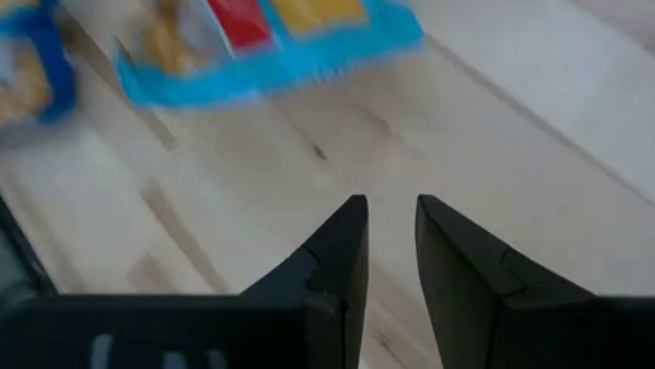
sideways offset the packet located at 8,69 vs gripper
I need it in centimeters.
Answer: My estimate is 22.3 cm left.
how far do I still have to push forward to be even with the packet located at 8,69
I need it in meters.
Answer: 0.149 m.
